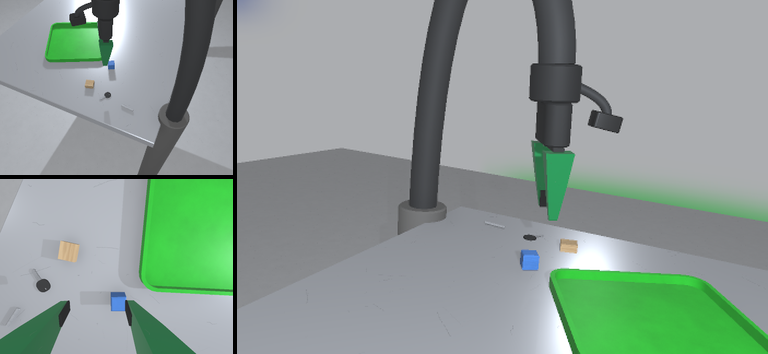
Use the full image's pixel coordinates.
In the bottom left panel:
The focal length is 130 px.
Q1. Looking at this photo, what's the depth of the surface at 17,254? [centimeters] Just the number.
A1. 19.2

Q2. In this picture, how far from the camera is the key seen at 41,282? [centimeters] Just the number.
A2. 19.9

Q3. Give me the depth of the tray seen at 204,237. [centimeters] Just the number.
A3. 20.5

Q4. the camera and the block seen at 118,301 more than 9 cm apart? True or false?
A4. True

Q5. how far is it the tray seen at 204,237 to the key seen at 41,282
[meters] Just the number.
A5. 0.267

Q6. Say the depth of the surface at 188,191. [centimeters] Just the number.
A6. 19.2

